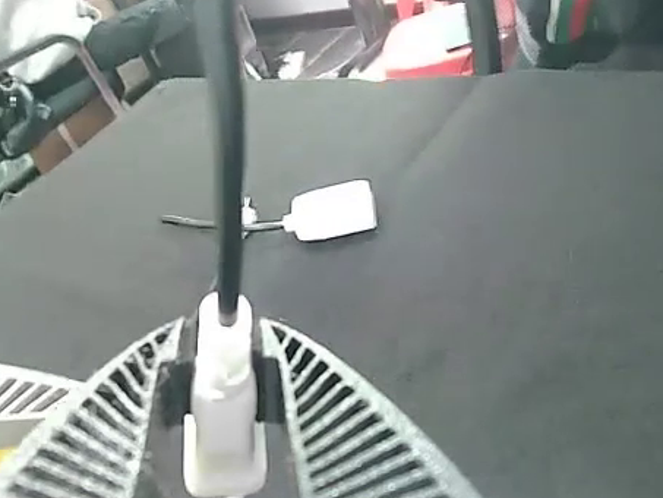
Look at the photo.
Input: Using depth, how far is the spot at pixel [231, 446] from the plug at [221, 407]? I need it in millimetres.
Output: approximately 9 millimetres
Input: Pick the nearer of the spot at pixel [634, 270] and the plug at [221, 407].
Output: the plug at [221, 407]
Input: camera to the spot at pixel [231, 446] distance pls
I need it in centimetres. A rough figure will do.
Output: approximately 12 centimetres
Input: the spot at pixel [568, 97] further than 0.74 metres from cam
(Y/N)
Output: N
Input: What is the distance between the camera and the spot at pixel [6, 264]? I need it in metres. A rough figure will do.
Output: approximately 0.58 metres
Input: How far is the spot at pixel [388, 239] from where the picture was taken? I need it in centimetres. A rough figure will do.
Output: approximately 42 centimetres
